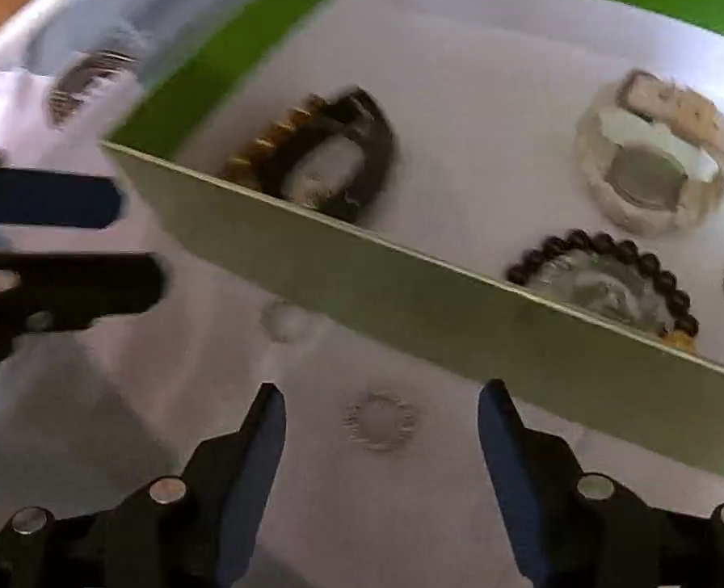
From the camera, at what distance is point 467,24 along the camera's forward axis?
25.3 cm

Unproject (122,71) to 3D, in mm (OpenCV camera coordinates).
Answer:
(-161, -145, 279)

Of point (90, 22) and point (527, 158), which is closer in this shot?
point (527, 158)

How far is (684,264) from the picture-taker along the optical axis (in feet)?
0.536

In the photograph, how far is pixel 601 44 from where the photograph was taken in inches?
8.59

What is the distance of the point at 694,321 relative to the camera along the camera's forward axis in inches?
5.77

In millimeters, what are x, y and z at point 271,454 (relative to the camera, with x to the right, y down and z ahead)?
(-20, 35, 104)

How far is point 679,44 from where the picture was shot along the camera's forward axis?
18.9cm

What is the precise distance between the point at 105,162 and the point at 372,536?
0.244 metres

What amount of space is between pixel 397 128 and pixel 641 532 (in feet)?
0.657

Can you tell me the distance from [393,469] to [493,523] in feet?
0.121

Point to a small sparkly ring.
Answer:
(380, 420)

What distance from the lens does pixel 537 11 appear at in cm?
22.3

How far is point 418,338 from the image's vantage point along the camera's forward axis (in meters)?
0.152

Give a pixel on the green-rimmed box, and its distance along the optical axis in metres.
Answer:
[472, 308], 0.114 metres

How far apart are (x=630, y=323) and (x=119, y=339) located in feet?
0.669

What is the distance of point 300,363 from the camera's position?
0.178 meters

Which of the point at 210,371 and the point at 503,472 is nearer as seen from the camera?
the point at 503,472

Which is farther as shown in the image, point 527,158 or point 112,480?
point 527,158
